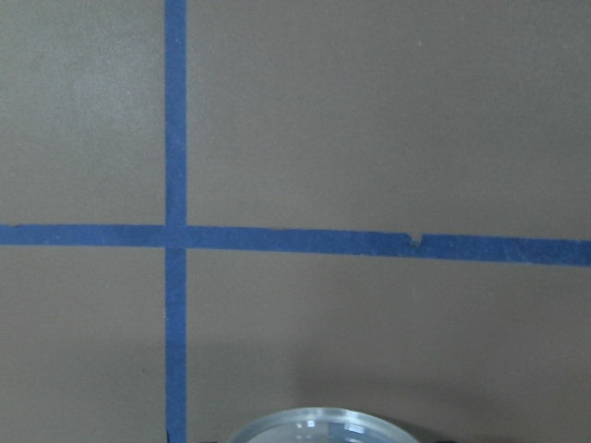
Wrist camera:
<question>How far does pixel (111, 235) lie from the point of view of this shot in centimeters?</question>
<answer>19.7 centimeters</answer>
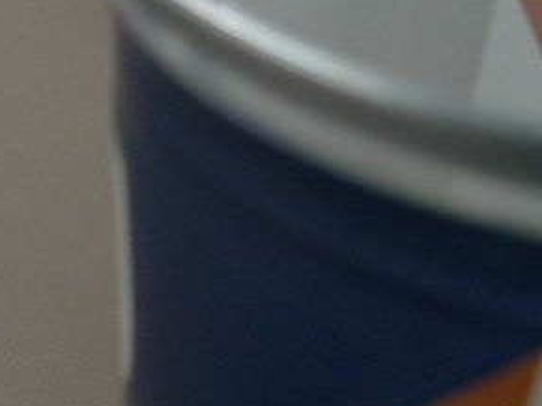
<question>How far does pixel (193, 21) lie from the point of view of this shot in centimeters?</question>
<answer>10.7 centimeters</answer>
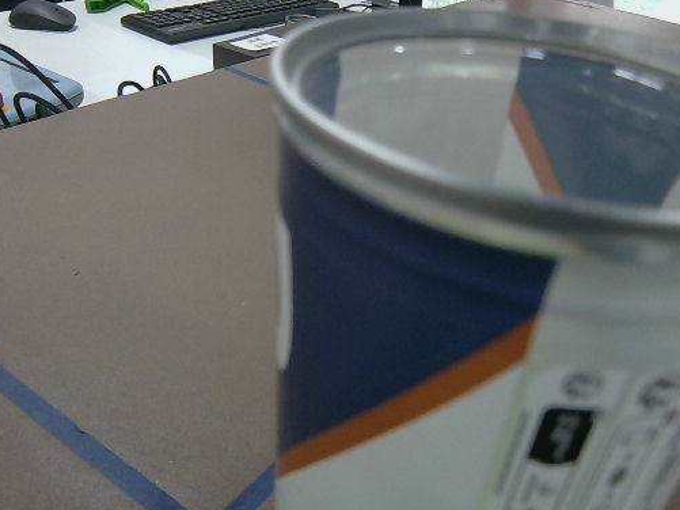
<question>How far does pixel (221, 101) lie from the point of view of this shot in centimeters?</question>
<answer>62.5 centimeters</answer>
